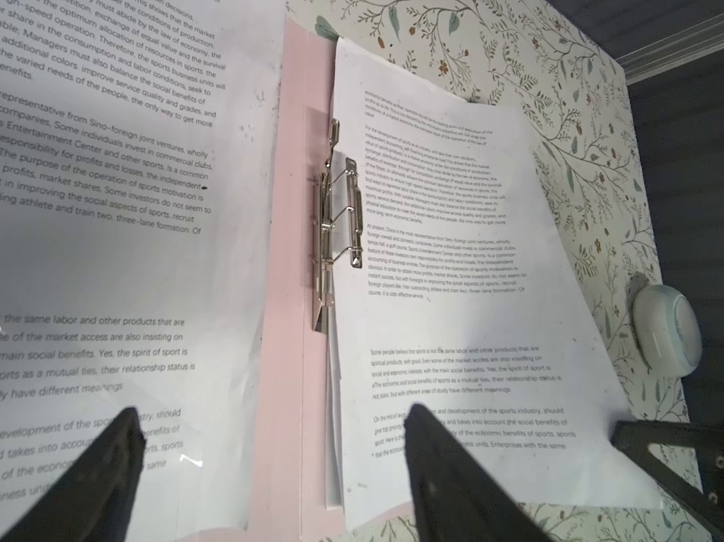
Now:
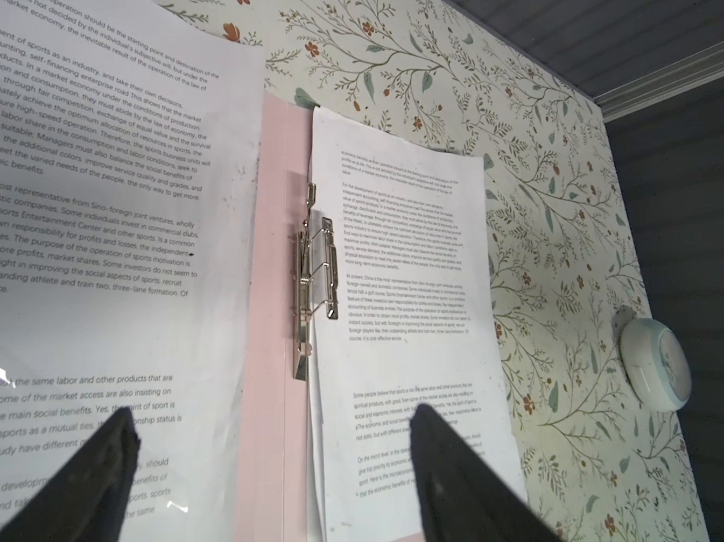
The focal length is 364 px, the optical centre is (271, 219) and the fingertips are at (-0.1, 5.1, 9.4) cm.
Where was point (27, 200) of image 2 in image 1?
[13, 109]
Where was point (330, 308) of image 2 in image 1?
[354, 256]
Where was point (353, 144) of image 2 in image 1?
[377, 84]
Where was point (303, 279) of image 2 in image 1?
[324, 225]
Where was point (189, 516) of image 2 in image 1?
[204, 471]
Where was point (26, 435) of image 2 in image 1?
[18, 378]
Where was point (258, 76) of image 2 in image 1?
out of view
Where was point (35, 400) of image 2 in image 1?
[29, 340]
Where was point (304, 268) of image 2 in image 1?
[325, 214]
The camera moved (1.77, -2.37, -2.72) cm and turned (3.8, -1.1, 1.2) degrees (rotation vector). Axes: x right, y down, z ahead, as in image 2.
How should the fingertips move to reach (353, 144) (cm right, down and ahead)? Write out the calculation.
Same point in image 1: (377, 84)
Lens distortion: small
With the camera's turn undone = (377, 84) rotated by (-3.8, 1.1, -1.2) degrees = (380, 108)
Shift in y = 108 - 144 = -36 px
Pixels from centre = 108 - 219 = -111 px
Depth = (focal length · move down - pixels from centre · move ahead) / shift = (364 · (-2.37) - (-111) · (-2.72)) / (-36) = (-862.68 - 301.92) / (-36) = -1164.6 / (-36) = 32.3 cm
Right of the camera ≈ 7.2 cm
Down from the camera ≈ -6.2 cm
From the fingertips = (right, down, depth) - fingertips = (7.2, -6.2, 32.3) - (-0.1, 5.1, 9.4) = (7.3, -11.3, 22.9) cm
If I closed now, would that point be between the fingertips? no
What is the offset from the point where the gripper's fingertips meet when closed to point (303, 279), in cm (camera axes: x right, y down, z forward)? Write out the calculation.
Same point in image 1: (324, 225)
Lens distortion: small, but non-square pixels can throw off triangulation
Depth by eye ≈ 25.7 cm
Right of the camera ≈ 2.2 cm
Down from the camera ≈ 4.0 cm
From the fingertips = (right, down, depth) - fingertips = (2.2, 4.0, 25.7) - (-0.1, 5.1, 9.4) = (2.3, -1.1, 16.3) cm
If I closed now, would that point be between the fingertips? no
